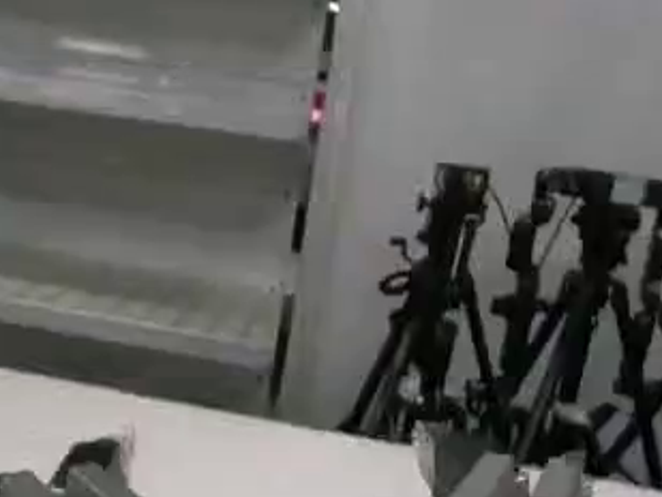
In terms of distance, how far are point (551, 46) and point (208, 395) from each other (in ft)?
3.480

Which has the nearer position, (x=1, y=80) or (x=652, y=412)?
(x=1, y=80)

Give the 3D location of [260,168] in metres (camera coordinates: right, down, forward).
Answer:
(-0.151, -0.165, 1.486)

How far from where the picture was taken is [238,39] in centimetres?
147.5

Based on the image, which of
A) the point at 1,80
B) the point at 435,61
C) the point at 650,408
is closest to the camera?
the point at 1,80

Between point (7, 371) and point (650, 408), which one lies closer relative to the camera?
point (7, 371)

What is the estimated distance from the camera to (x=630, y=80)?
1624 mm

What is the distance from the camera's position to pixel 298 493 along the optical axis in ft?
1.808

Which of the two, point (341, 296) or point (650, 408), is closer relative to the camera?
point (650, 408)

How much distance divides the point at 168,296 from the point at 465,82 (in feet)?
2.644

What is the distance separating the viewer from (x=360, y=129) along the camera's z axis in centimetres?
160.9

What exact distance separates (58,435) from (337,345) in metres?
1.097

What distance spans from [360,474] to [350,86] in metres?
1.127

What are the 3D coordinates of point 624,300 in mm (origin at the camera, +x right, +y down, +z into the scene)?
(511, 94, 1292)

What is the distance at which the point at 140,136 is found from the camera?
1486 mm

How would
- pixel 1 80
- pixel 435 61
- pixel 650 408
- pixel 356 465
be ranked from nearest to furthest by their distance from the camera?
pixel 356 465 → pixel 1 80 → pixel 650 408 → pixel 435 61

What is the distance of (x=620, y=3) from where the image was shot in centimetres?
160.6

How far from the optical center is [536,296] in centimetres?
122.8

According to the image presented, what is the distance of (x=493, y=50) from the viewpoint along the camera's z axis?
5.293 feet

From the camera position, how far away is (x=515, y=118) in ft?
5.344

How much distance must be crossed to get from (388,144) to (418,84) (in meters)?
0.145

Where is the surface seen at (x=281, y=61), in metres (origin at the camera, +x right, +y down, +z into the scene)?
(-0.105, -0.381, 1.477)

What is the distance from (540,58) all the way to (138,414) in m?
1.291
